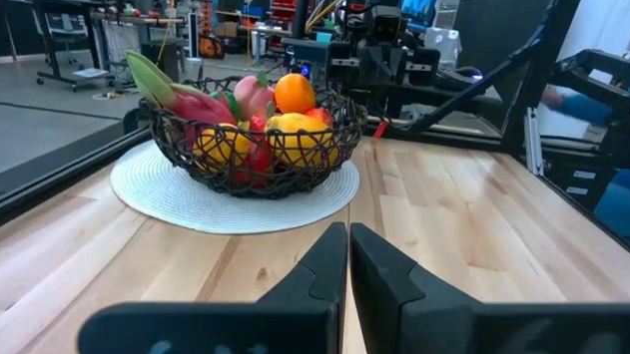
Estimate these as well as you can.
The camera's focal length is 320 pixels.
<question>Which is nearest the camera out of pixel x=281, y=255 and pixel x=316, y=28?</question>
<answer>pixel x=281, y=255</answer>
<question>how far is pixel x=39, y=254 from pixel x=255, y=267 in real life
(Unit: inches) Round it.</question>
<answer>8 inches</answer>
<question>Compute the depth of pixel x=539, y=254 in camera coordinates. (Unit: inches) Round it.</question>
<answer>15 inches</answer>
